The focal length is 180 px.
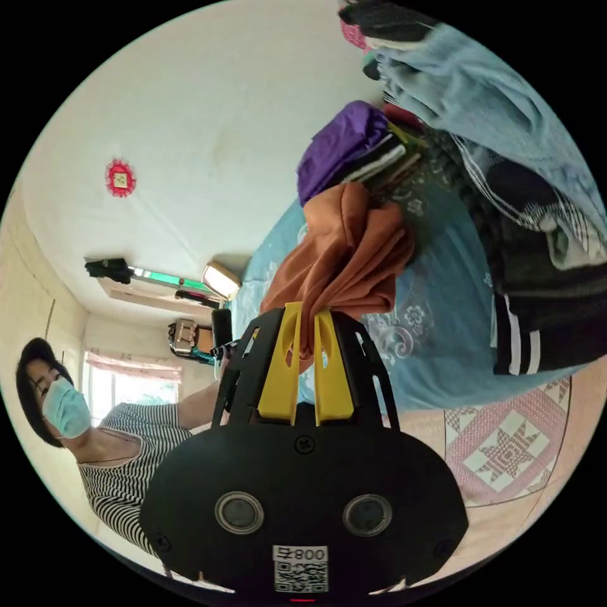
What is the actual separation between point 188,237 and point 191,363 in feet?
9.095

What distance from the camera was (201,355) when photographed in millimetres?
2545

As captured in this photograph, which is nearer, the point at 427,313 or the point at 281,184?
the point at 427,313

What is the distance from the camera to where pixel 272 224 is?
107.0 cm

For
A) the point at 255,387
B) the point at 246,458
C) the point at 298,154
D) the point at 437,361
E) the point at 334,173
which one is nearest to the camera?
the point at 246,458

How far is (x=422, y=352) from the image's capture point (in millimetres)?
275

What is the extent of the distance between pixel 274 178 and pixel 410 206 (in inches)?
29.33

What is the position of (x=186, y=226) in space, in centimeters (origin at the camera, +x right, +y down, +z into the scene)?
(-80.3, -54.4, 94.6)

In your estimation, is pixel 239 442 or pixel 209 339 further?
pixel 209 339

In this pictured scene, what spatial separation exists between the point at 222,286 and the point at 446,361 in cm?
165.1

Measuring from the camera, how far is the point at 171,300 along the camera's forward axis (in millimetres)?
2019

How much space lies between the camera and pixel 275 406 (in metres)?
0.061

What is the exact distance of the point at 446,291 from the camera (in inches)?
10.01

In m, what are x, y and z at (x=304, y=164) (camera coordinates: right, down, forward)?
(-0.006, -0.438, 0.433)

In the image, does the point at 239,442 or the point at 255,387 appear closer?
the point at 239,442

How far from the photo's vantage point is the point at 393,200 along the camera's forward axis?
37.7 centimetres

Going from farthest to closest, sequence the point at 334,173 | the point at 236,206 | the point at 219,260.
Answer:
the point at 219,260 → the point at 236,206 → the point at 334,173

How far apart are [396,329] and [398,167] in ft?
1.316

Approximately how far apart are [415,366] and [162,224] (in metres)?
1.467

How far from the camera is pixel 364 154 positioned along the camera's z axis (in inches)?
11.49

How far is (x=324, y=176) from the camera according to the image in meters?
0.358

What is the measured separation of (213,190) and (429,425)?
1627 millimetres

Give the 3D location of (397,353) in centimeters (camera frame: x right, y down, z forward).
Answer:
(17.9, 8.9, 31.4)
